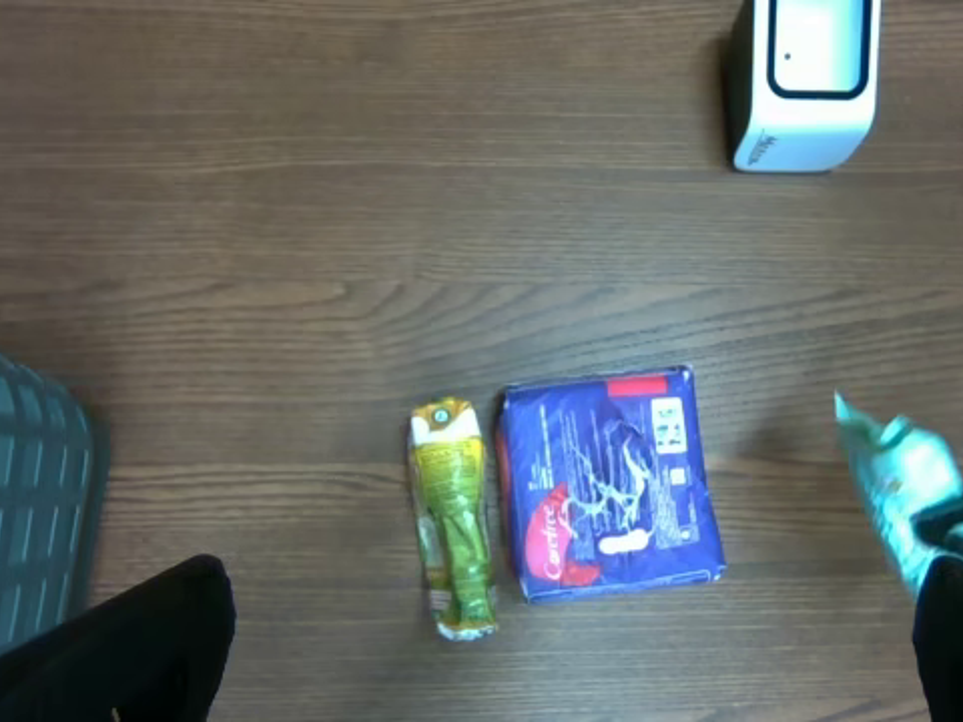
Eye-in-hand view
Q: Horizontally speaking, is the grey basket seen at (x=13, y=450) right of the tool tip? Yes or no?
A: no
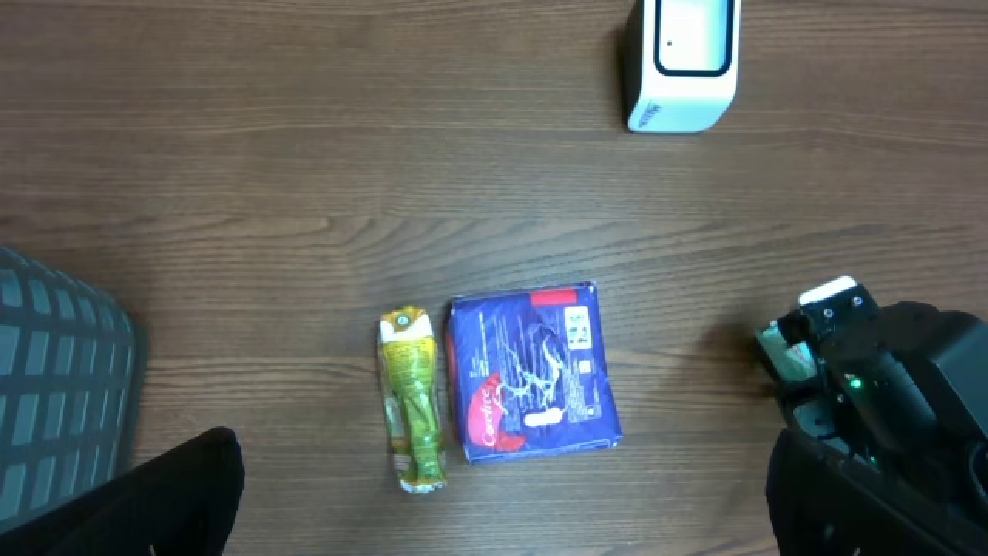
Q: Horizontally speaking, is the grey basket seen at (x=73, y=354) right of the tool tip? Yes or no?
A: no
